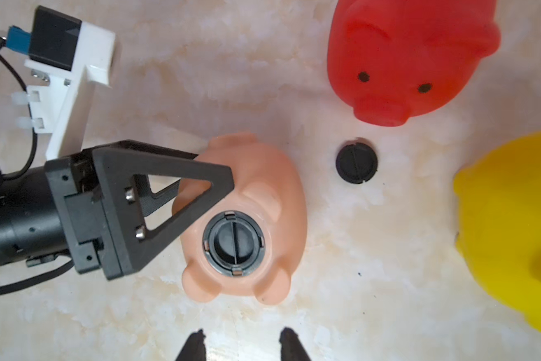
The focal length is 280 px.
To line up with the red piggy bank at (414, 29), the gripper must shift right.
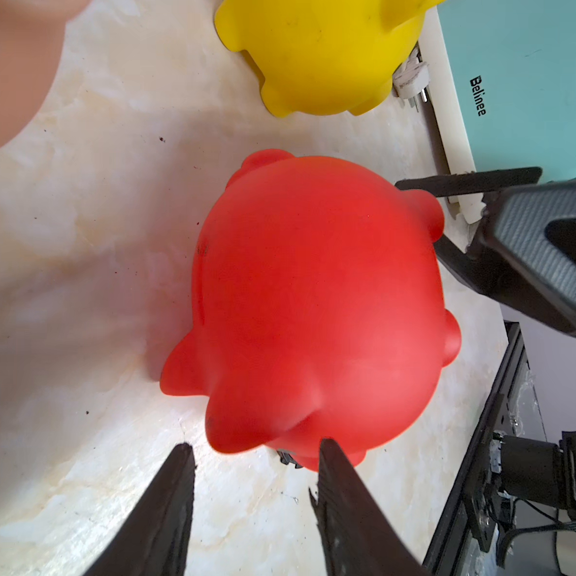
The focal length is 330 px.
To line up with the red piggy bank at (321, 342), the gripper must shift right.
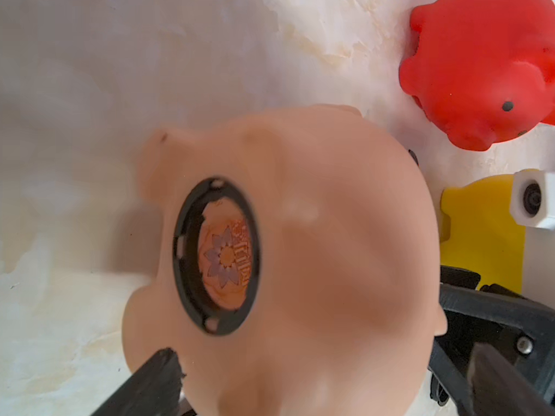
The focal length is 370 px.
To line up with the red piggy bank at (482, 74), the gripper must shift right.
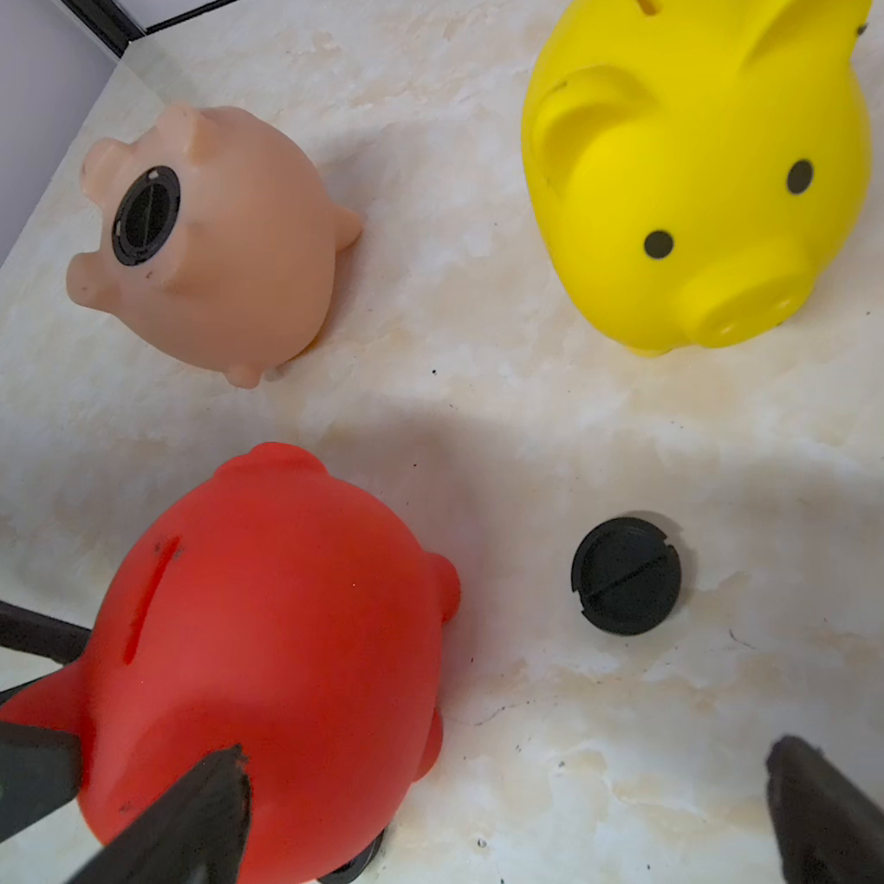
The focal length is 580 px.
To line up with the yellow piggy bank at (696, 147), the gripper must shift right.
